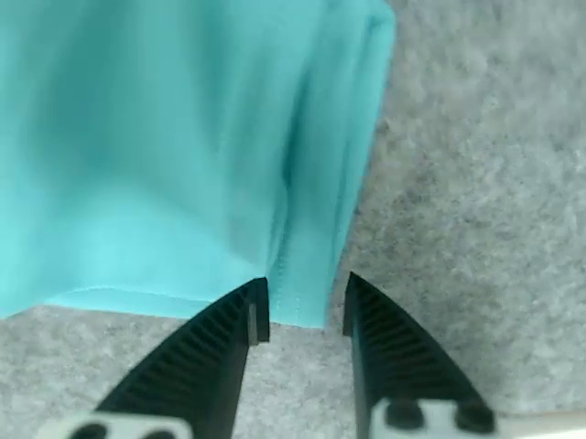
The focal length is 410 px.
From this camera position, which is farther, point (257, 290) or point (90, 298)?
point (90, 298)

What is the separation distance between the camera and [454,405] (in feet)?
0.249

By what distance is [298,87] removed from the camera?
0.125 m

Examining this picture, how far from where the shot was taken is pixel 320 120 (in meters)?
0.130

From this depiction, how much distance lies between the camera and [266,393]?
0.181m

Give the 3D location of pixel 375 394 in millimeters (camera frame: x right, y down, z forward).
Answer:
(17, 35, 82)

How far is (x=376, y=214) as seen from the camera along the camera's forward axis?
0.145 metres

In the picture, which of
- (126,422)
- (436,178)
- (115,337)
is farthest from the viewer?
(115,337)

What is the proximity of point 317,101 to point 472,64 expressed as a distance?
0.048m

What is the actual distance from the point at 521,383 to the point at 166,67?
189mm

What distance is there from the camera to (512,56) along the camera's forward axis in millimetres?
124

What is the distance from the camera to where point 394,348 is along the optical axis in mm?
97

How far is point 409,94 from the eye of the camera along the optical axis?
128 mm

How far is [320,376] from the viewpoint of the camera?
17.8 centimetres

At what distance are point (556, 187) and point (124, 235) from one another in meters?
0.151

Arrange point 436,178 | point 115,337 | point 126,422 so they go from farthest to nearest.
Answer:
point 115,337, point 436,178, point 126,422

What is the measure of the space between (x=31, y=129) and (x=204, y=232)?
0.061 metres

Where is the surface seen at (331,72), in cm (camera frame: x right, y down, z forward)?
(1.2, -4.4, 12.4)

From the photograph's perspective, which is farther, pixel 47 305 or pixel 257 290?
pixel 47 305

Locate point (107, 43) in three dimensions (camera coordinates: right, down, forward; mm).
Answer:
(-52, -50, 118)

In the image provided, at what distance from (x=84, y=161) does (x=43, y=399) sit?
0.110 metres

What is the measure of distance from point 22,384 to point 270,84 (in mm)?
157
